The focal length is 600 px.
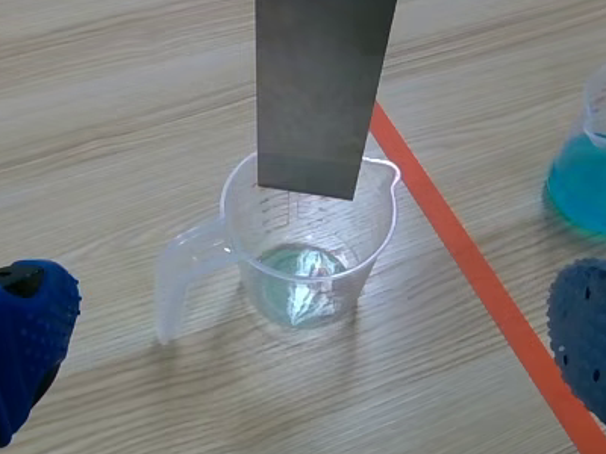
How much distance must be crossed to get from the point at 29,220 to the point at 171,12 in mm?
240

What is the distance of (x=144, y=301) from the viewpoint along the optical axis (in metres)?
0.37

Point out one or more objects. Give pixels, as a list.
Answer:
- clear beaker [308, 251]
- strip [326, 37]

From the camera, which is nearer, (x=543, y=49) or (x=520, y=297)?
(x=520, y=297)

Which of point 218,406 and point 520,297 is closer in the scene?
point 218,406

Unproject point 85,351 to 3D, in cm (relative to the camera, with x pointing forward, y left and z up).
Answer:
(35.1, 13.3, -7.6)

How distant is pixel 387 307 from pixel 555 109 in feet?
0.78

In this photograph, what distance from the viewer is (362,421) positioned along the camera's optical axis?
1.115 ft

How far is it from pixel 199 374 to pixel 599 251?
28.3 cm

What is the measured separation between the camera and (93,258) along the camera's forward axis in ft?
1.28

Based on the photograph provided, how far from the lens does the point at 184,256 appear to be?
31.2 cm

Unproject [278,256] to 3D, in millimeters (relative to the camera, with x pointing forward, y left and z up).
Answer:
(397, 17, -20)

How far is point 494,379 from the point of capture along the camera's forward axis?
0.36m

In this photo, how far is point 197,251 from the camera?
1.026 ft

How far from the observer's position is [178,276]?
325mm

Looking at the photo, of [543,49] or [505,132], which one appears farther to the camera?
[543,49]

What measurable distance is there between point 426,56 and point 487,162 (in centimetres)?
12.1

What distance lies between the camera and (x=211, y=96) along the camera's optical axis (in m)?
0.48
